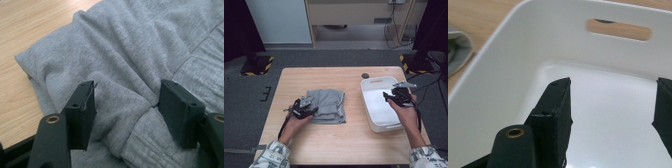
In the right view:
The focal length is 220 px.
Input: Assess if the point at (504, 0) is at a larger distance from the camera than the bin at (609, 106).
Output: yes
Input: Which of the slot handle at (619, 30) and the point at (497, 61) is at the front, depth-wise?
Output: The point at (497, 61) sits closer.
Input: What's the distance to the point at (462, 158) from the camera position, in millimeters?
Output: Looks like 193 mm.
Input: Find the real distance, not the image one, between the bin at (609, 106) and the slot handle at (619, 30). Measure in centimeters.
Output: It's about 13.3 cm.
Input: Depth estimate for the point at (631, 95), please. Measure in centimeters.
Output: Its depth is about 25.4 cm.
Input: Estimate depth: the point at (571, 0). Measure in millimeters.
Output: It's 233 mm away.
